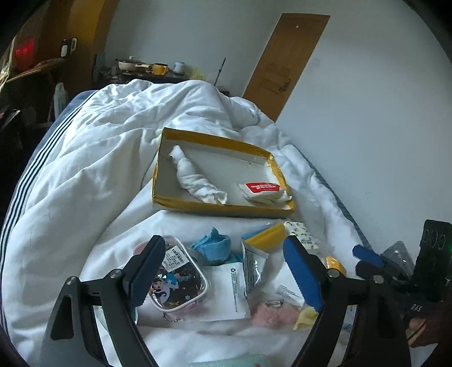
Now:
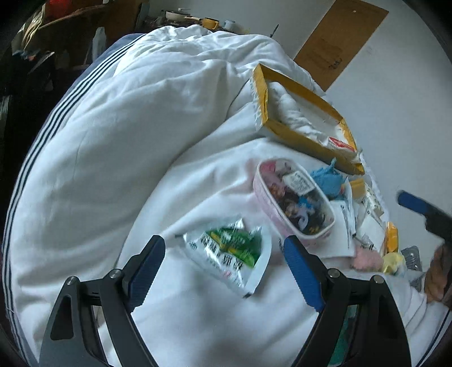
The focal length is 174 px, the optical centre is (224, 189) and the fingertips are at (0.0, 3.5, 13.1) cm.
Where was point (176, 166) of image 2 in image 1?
[97, 245]
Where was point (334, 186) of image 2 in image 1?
[218, 252]
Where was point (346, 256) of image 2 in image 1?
[235, 319]
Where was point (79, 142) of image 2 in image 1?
[30, 233]
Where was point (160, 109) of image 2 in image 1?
[76, 203]
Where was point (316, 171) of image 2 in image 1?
[199, 241]
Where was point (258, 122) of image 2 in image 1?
[152, 199]
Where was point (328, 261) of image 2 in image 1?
[213, 324]
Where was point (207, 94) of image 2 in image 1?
[116, 176]
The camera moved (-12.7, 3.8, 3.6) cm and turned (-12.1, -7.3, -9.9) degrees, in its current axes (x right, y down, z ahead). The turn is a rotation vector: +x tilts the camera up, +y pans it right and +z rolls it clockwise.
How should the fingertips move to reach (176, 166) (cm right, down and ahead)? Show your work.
In image 1: (97, 245)
Lens distortion: too large to triangulate
Depth by eye ≈ 22.2 cm
Right of the camera ≈ -6.4 cm
Down from the camera ≈ -3.0 cm
From the fingertips = (right, down, depth) − fingertips = (-6.4, -3.0, 22.2) − (0.0, 3.5, 13.1) = (-6.4, -6.5, 9.1) cm
If I closed now, would that point be between the fingertips? no
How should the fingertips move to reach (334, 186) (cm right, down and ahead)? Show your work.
In image 1: (218, 252)
Lens distortion: too large to triangulate
Depth by eye ≈ 18.6 cm
Right of the camera ≈ 13.6 cm
Down from the camera ≈ -0.4 cm
From the fingertips = (right, down, depth) − fingertips = (13.6, -0.4, 18.6) − (0.0, 3.5, 13.1) = (13.6, -3.9, 5.5) cm
If I closed now, would that point be between the fingertips? no
